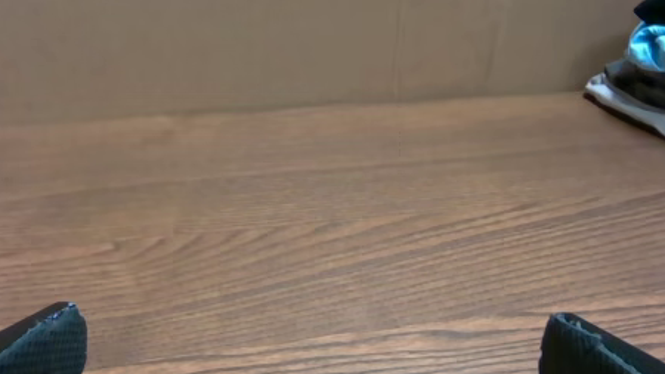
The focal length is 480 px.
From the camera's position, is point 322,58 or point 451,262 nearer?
point 451,262

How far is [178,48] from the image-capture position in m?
0.559

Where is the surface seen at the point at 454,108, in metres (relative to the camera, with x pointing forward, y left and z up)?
(0.639, -0.162, 0.105)

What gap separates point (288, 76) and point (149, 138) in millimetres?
188

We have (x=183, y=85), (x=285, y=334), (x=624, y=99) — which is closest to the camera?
(x=285, y=334)

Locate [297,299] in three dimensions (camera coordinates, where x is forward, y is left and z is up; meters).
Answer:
(0.343, 0.025, -0.079)

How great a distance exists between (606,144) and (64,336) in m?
0.608

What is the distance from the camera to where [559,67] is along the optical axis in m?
0.696

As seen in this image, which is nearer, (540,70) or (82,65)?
(82,65)

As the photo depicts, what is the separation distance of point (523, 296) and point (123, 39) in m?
0.491

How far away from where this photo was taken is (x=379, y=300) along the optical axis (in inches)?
13.57

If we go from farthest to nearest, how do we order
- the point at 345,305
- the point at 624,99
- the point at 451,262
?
the point at 624,99 > the point at 451,262 > the point at 345,305

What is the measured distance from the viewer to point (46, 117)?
0.569 m

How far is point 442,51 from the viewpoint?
2.099ft

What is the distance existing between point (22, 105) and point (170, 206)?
280mm

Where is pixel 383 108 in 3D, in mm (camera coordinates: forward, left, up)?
(633, -67, 104)

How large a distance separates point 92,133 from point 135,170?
0.380ft

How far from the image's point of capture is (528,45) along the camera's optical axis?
0.665 metres

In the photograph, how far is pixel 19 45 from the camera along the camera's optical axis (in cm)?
51.7

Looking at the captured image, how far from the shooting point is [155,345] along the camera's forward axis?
12.02 inches

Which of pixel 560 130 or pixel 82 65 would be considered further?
pixel 560 130

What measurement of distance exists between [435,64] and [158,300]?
0.475 m

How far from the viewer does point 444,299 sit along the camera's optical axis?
0.348 m
